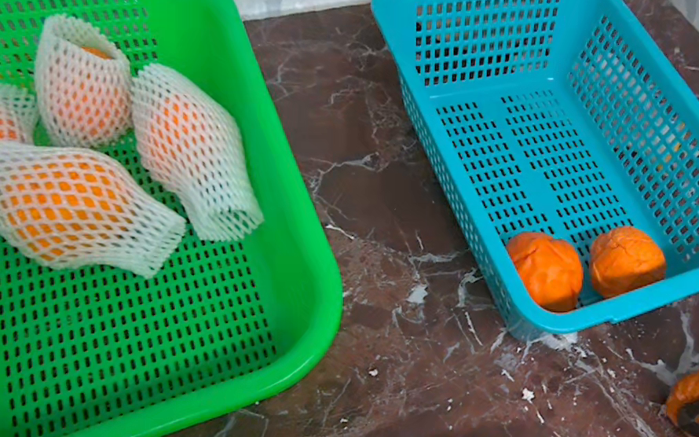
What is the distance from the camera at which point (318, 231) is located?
370 millimetres

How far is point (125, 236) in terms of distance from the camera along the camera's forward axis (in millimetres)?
428

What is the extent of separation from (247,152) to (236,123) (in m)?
0.031

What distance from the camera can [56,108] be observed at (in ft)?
1.598

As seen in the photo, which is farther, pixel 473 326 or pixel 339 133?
pixel 339 133

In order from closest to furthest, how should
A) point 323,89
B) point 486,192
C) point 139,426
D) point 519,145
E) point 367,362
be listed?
point 139,426 → point 367,362 → point 486,192 → point 519,145 → point 323,89

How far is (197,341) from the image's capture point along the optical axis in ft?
1.396

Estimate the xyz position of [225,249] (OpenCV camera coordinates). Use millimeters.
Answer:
(-96, 27, 474)

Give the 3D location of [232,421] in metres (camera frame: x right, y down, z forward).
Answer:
(-0.081, 0.138, 0.393)

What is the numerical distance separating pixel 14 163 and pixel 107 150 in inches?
4.14

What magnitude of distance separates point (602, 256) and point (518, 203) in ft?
0.359

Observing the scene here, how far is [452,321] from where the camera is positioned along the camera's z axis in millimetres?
439

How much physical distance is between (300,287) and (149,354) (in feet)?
0.408

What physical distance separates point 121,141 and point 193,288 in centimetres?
15.7

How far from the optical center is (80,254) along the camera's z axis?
1.402 ft

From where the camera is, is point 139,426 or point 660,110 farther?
point 660,110

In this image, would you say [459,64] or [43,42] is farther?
[459,64]

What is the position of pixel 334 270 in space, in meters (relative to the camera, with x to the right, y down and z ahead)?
(-0.007, 0.033, 0.354)

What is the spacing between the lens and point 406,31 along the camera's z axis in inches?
21.06

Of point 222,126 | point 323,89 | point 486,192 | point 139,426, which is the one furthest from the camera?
point 323,89

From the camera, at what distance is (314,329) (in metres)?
0.331

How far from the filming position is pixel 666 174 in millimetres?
478

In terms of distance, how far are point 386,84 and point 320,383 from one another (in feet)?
1.082
